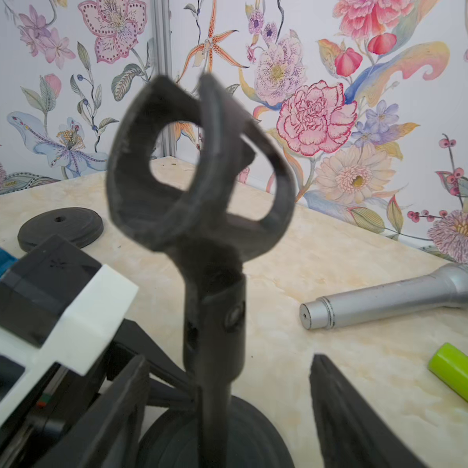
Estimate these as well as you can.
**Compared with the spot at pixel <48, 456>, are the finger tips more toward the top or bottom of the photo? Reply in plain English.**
The finger tips are nearer the top of the photo than the spot at pixel <48, 456>.

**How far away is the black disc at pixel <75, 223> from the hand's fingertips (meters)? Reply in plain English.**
About 0.397 metres straight-line.

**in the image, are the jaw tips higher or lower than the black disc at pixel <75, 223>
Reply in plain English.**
In the image, the jaw tips appear lower than the black disc at pixel <75, 223>.

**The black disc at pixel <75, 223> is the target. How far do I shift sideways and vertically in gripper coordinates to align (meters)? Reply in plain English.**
Move 0.242 metres left and 0.092 metres down.

